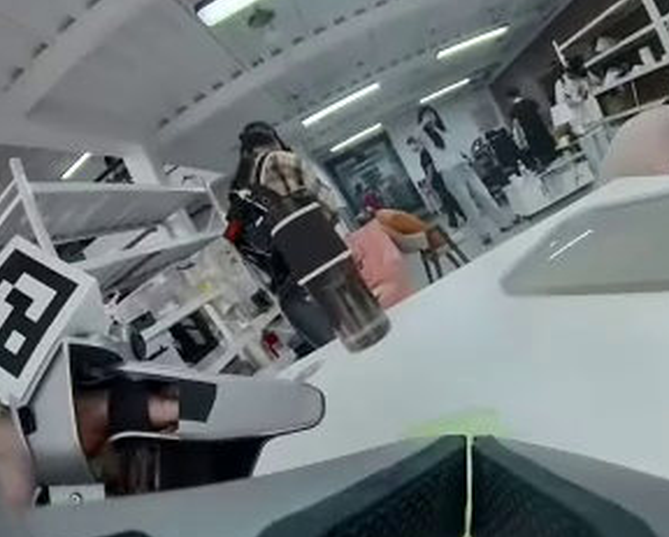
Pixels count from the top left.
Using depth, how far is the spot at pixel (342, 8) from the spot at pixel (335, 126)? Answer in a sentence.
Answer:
I get 1.98 metres.
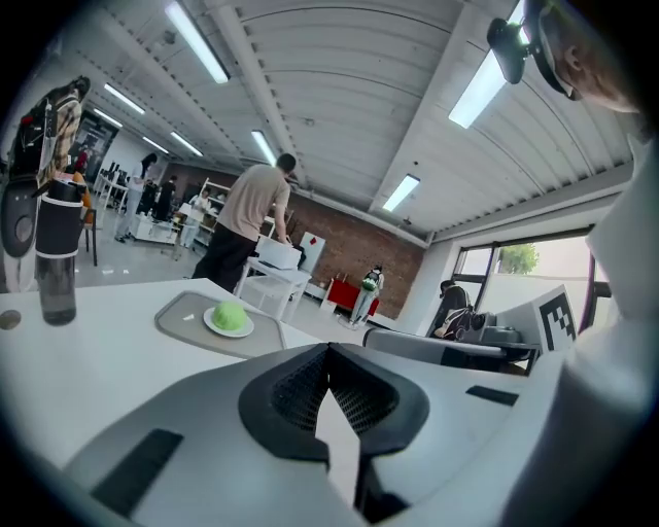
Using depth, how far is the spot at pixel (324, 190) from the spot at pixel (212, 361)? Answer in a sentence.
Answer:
I get 4.39 metres.
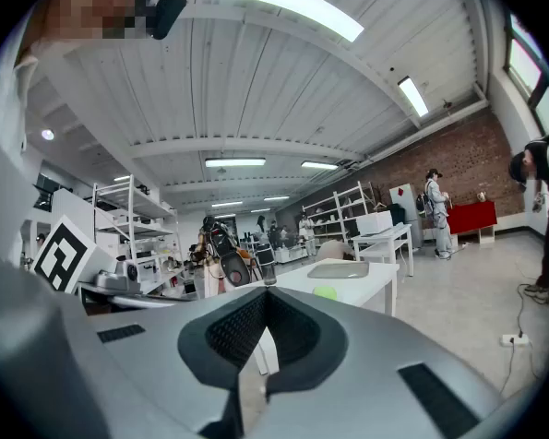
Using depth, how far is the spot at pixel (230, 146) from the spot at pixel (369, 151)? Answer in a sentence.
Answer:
I get 3.92 metres.
